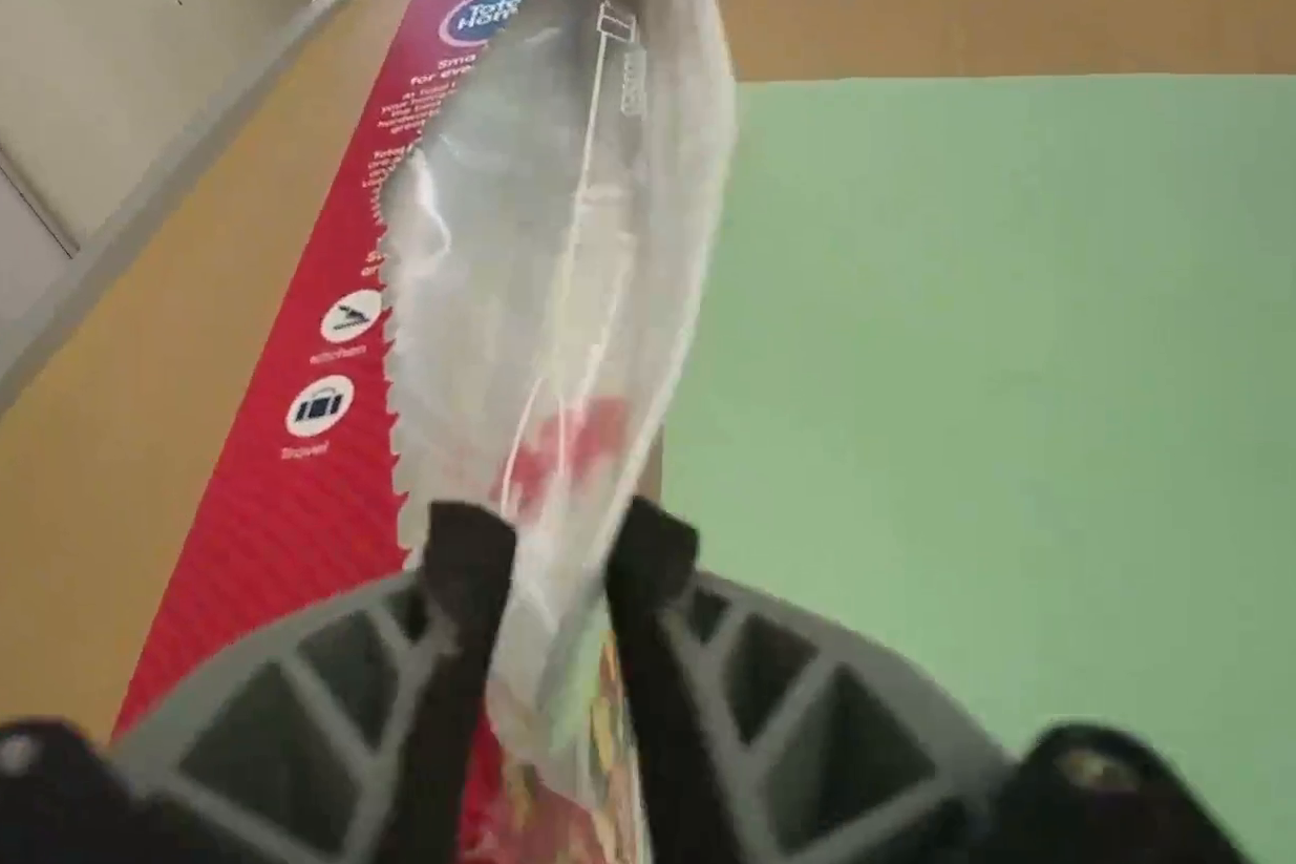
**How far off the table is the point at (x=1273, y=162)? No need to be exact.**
About 0 cm

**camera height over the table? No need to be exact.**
About 20 cm

